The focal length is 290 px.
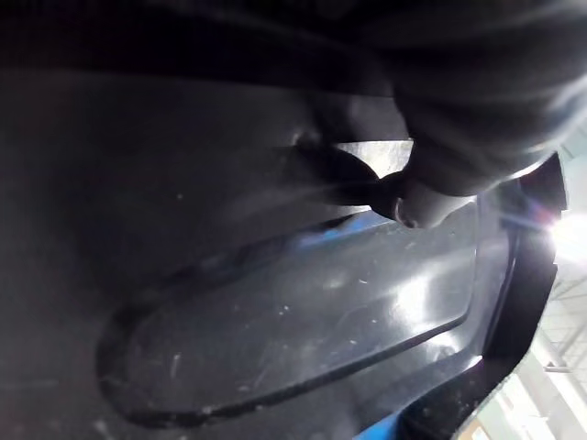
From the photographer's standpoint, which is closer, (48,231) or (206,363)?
(48,231)

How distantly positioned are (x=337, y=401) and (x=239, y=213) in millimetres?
96

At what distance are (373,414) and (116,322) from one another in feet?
0.400

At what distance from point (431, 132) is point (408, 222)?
0.041 meters

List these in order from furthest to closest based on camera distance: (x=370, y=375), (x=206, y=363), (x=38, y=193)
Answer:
1. (x=370, y=375)
2. (x=206, y=363)
3. (x=38, y=193)

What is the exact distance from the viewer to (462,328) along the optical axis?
174mm

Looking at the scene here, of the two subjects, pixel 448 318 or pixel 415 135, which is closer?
pixel 415 135

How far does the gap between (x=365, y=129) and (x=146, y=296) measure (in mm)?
90

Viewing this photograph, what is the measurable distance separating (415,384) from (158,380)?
0.127 metres

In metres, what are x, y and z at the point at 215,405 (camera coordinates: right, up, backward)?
(-0.029, -0.058, -0.099)

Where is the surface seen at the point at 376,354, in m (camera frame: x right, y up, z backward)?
(0.035, -0.055, -0.136)

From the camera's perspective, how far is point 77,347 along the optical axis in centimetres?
7.7

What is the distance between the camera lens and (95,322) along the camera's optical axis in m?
0.080

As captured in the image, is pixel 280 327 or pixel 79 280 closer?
pixel 79 280

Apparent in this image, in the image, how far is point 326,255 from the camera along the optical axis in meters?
0.109

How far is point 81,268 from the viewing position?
0.076 metres

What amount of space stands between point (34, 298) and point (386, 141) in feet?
0.383

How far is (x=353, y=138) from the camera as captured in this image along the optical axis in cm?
10.3

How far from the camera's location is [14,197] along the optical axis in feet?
0.213

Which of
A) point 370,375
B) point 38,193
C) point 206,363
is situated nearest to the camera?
point 38,193

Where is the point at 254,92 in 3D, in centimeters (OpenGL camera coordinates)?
(-1.3, 4.0, -7.9)

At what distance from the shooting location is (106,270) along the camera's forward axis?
7.9 cm

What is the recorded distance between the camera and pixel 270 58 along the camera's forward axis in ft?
0.252
